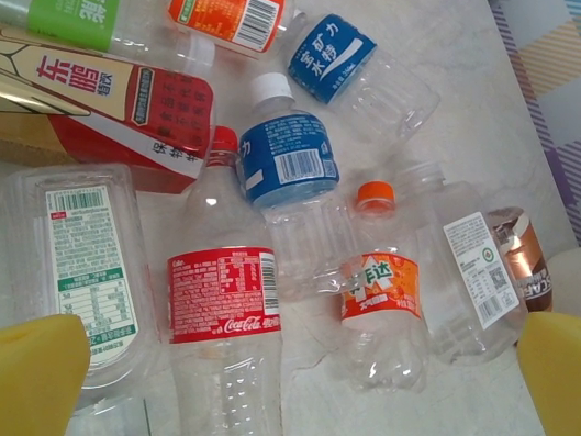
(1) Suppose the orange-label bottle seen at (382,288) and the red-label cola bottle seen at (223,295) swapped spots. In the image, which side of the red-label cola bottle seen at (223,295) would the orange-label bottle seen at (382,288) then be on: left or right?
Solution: left
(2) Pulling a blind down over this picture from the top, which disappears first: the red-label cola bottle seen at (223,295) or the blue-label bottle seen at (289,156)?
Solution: the blue-label bottle
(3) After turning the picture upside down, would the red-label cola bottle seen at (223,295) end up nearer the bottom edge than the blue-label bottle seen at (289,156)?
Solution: no
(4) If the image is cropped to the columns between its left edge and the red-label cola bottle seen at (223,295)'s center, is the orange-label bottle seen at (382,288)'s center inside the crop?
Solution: no
